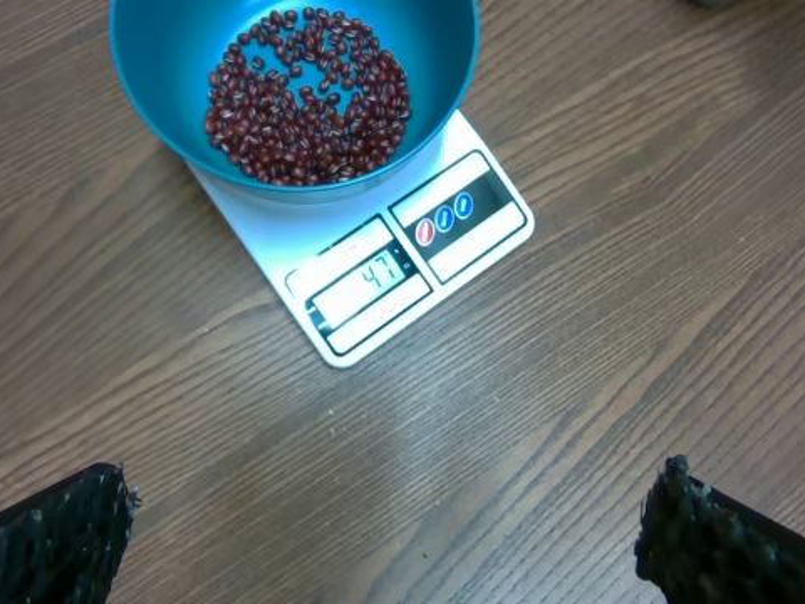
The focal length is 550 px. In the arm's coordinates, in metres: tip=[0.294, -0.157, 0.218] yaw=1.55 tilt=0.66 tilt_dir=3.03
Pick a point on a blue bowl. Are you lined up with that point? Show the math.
Blue bowl: pixel (160, 67)
Going straight down, the gripper lands at: (367, 439)
Offset right in the picture ≈ -0.108 m
Offset up in the picture ≈ 0.181 m
Picture right, in the arm's axes = (cos(yaw), sin(yaw)) = (cos(1.55), sin(1.55)) = (0.021, 1.000)
Picture up, in the arm's axes = (-sin(yaw), cos(yaw)) = (-1.000, 0.021)
Move = offset right × picture right + offset up × picture up = -0.108 × (0.021, 1.000) + 0.181 × (-1.000, 0.021) = (-0.183, -0.104) m
Target = tip + move = (0.294, -0.157) + (-0.183, -0.104) = (0.111, -0.261) m
Distance to move = √((-0.183)² + (-0.104)²) = 0.210 m
Lined up (within 0.02 m)? 0.210 ≥ 0.02, so no
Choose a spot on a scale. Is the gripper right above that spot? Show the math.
Scale: pixel (420, 252)
Going straight down, the gripper lands at: (367, 439)
Offset right in the picture ≈ 0.028 m
Offset up in the picture ≈ 0.107 m
Picture right, in the arm's axes = (cos(yaw), sin(yaw)) = (cos(1.55), sin(1.55)) = (0.021, 1.000)
Picture up, in the arm's axes = (-sin(yaw), cos(yaw)) = (-1.000, 0.021)
Move = offset right × picture right + offset up × picture up = 0.028 × (0.021, 1.000) + 0.107 × (-1.000, 0.021) = (-0.106, 0.030) m
Target = tip + move = (0.294, -0.157) + (-0.106, 0.030) = (0.188, -0.127) m
Distance to move = √((-0.106)² + 0.030²) = 0.110 m
Lined up (within 0.02 m)? 0.110 ≥ 0.02, so no
